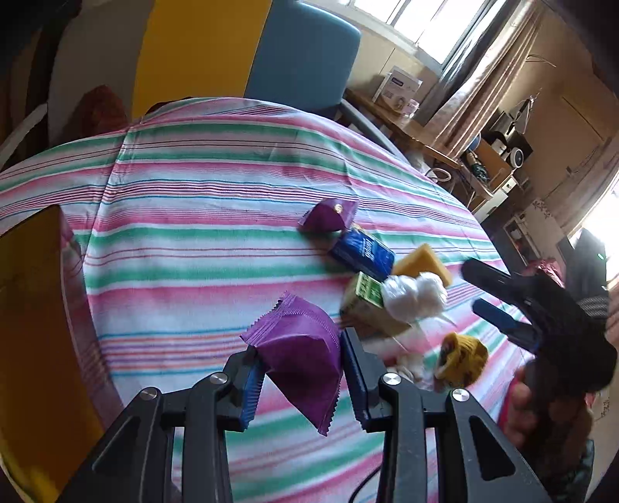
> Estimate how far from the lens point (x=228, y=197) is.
I'd estimate 252 millimeters.
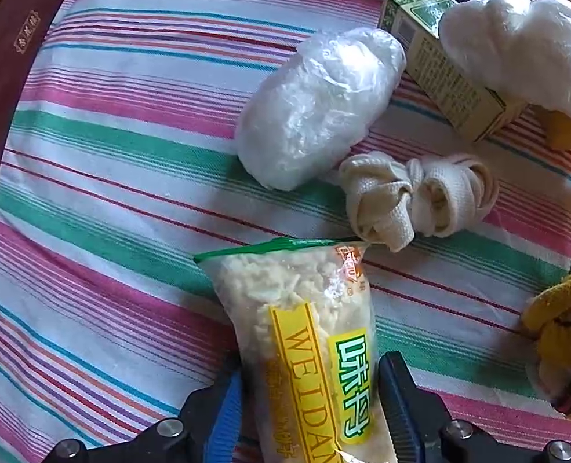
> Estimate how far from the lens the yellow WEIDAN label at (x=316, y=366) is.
I'd estimate 98 millimeters.
